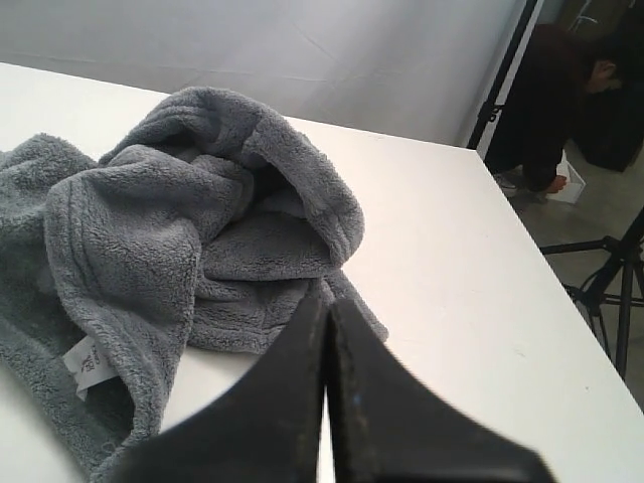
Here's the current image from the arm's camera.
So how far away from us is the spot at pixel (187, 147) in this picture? Approximately 37 centimeters
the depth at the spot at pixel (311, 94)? Approximately 113 centimeters
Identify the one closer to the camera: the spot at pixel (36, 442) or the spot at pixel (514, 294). The spot at pixel (36, 442)
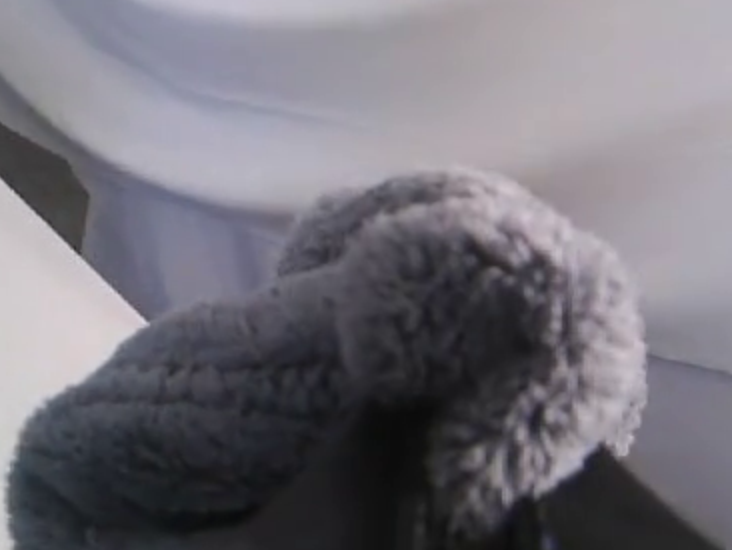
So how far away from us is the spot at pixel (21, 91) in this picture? Approximately 170 centimeters
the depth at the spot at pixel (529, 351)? Approximately 9 centimeters
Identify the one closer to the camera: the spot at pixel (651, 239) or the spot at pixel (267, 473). The spot at pixel (267, 473)
